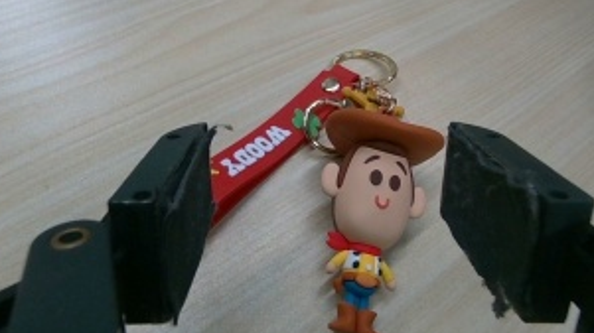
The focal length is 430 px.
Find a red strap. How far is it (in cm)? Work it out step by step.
Position in the image: (249, 160)
Edge pixels: (263, 124), (291, 155)
Size in pixels = √((291 - 263)² + (155 - 124)²) = 42 px
Physical size ≈ 1.6 cm
Depth = focal length × physical size / size in pixels = 430 × 1.6 / 42 = 16.4 cm
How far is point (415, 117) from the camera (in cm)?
18.3
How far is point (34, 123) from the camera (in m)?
0.160
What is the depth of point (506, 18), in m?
0.236
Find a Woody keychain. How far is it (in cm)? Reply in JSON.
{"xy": [379, 146], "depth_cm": 14.0}
